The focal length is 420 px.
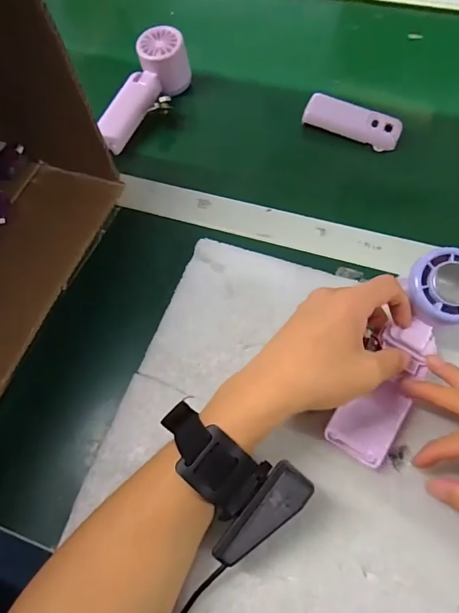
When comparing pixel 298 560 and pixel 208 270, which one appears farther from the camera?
pixel 208 270

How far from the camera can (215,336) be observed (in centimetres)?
35.2

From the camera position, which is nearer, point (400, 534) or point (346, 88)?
point (400, 534)

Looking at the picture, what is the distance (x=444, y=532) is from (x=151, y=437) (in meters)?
0.21

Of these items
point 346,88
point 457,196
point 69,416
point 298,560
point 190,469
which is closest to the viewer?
point 190,469

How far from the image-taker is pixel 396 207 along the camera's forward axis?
1.952ft

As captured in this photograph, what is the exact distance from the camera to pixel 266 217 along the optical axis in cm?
41.8

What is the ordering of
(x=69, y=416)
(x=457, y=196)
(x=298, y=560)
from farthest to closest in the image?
(x=457, y=196) → (x=69, y=416) → (x=298, y=560)

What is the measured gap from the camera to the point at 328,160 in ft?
2.01

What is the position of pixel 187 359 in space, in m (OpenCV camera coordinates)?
(-0.035, 0.044, 0.343)

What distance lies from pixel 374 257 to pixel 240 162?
31.7 cm

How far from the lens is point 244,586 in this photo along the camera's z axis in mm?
271

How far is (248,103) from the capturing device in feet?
1.90

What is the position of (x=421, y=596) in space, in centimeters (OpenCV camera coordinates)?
(12.0, 18.1, 26.1)

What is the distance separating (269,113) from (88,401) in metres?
0.45

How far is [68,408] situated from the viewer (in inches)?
14.26

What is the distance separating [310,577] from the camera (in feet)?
0.89

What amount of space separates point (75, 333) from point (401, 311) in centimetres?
27.9

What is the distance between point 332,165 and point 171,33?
0.908 feet

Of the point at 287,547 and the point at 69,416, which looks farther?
the point at 69,416

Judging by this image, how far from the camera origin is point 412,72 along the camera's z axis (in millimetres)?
785

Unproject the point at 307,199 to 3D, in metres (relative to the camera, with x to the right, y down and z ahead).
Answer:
(0.123, -0.167, 0.655)

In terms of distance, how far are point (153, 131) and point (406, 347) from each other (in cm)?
38.3
